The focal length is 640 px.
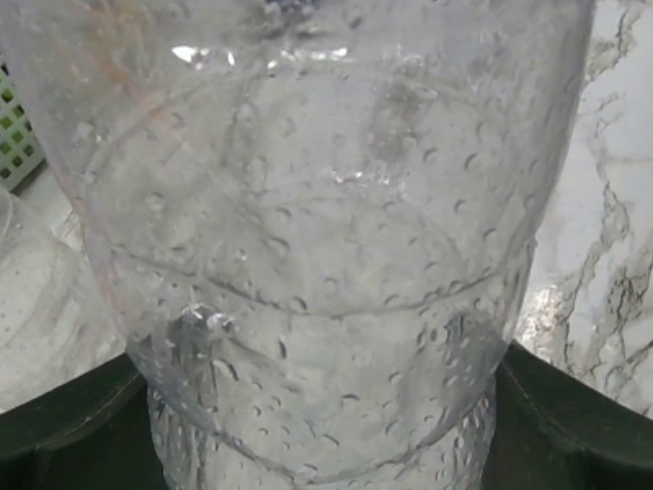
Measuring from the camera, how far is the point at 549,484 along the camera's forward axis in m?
0.071

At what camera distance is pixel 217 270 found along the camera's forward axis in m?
0.058

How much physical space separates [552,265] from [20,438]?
0.246 meters

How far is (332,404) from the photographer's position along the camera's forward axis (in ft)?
0.199

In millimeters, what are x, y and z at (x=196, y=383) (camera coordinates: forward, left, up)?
(64, 13, -14)

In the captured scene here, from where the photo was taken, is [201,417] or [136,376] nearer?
[201,417]

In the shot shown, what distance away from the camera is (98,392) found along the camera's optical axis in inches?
3.74

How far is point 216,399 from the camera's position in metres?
0.063

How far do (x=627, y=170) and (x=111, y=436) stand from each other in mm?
278

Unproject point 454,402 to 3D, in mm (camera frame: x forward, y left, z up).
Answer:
(66, -13, -16)

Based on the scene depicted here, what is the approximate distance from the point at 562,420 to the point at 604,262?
21.5cm

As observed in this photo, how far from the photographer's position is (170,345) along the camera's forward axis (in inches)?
2.50

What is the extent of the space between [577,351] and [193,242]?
0.759ft

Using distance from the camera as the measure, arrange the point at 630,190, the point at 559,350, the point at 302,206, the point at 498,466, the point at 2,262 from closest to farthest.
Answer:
the point at 302,206
the point at 498,466
the point at 2,262
the point at 559,350
the point at 630,190

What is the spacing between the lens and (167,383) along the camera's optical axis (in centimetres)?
6.7

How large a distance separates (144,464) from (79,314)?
166 mm

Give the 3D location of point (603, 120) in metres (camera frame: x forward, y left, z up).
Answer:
(0.318, -0.142, 0.064)

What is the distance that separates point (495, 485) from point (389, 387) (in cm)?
5.2

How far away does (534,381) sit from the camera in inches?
3.74

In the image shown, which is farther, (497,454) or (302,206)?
(497,454)

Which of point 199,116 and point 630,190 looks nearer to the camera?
point 199,116

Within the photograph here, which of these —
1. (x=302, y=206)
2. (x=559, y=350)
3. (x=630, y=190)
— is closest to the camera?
(x=302, y=206)

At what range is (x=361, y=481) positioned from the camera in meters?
0.064
